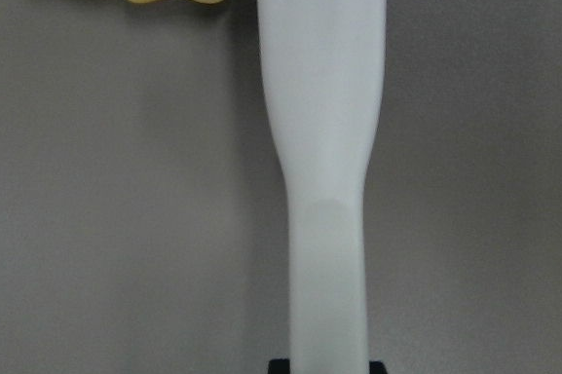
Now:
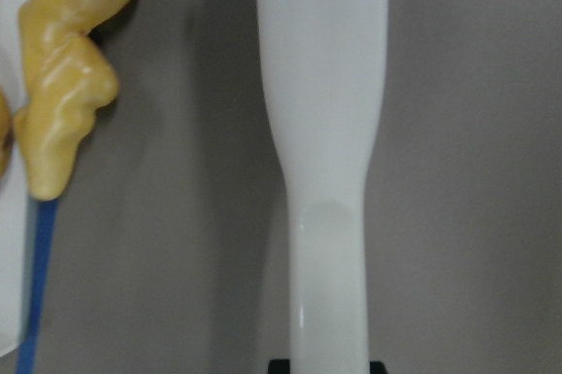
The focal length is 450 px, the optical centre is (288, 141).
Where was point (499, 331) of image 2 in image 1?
[410, 166]
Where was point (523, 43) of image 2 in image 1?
out of view
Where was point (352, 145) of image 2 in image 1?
moved
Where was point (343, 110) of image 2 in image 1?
moved
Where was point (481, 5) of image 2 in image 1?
out of view
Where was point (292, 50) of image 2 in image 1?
moved
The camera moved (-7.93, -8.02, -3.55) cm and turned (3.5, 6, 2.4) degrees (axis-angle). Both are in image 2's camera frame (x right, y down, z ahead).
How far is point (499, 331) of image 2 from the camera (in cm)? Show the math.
Match in image 1: (410, 166)
Lens distortion: small
With the camera's turn undone = (410, 166) rotated by (-3.5, -6, -2.4) degrees = (363, 189)
Parallax in y = 189 - 331 = -142 px
Pixels from centre = 189 - 141 = 48 px
Depth = (focal length * move down - pixels from centre * move ahead) / parallax = (450 * (-8.02) - 48 * (-3.55)) / (-142) = (-3609 - (-170.4)) / (-142) = -3438.6 / (-142) = 24.2 cm
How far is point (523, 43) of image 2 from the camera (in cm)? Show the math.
Match in image 1: out of view, so can't triangulate
Depth by eye ~ 22.4 cm
